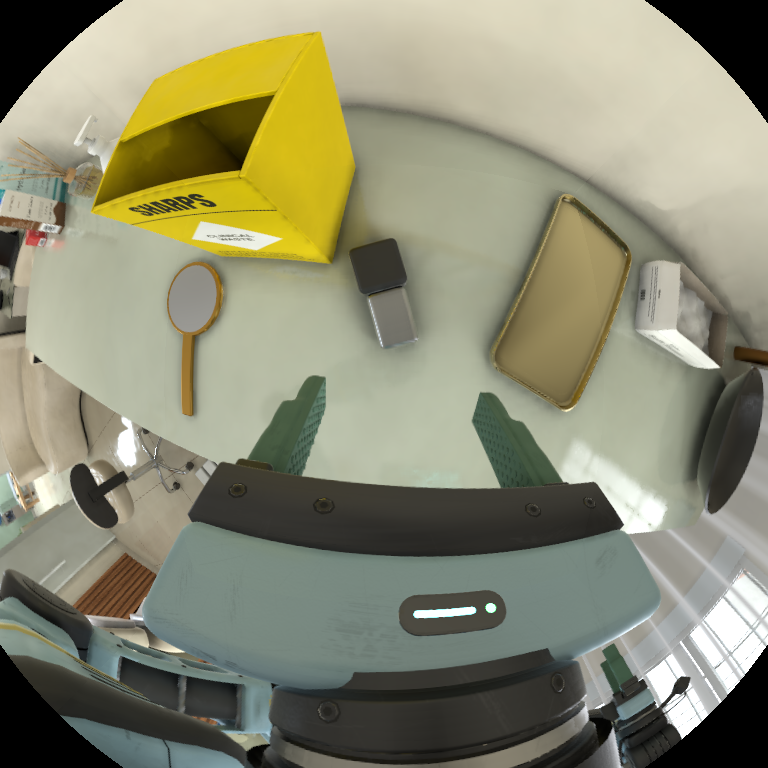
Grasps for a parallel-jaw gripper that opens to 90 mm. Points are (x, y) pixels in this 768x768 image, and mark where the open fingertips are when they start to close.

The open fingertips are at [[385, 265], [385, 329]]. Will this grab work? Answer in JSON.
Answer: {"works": false, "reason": "too_narrow"}

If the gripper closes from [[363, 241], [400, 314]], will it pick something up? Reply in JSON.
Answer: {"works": false, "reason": "finger_hits_object"}

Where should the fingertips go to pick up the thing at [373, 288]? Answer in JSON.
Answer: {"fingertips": [[353, 305], [417, 289]]}

